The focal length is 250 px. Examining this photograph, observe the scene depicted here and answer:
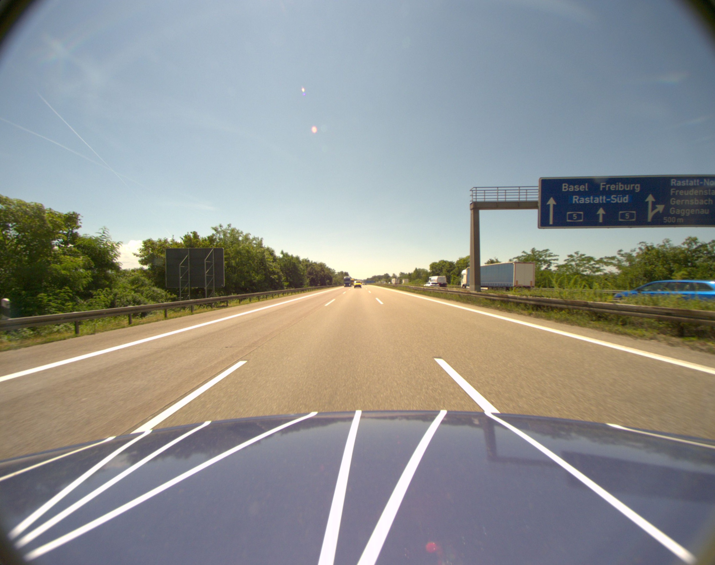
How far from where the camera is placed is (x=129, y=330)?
32.2ft

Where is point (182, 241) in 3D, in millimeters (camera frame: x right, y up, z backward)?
(-19836, 4877, -28208)

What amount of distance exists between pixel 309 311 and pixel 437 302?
8635 mm

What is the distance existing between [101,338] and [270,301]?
14.3 metres

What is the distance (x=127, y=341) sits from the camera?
7.75 meters

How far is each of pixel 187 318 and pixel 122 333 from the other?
3.99 m

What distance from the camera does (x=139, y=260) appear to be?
897 inches

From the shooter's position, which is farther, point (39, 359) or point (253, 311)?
point (253, 311)

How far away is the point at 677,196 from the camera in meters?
17.0

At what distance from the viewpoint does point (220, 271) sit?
1928 centimetres

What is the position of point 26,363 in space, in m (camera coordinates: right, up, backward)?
(-7.60, -1.79, -5.75)

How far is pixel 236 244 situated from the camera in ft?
100

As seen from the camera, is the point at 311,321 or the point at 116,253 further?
the point at 116,253

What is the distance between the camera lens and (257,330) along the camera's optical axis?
9.09 metres

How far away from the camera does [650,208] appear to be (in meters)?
17.1

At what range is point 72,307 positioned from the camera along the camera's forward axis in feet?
38.1

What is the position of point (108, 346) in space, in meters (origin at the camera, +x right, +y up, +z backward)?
(-7.17, -1.75, -7.20)

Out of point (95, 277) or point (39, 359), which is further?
point (95, 277)

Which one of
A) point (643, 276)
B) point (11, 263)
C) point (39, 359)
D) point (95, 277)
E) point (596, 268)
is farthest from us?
point (596, 268)

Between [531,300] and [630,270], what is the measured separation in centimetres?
2740

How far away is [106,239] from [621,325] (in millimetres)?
24432

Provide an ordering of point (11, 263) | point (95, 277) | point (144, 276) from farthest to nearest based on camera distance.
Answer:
point (144, 276)
point (95, 277)
point (11, 263)

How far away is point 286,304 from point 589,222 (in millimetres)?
22466
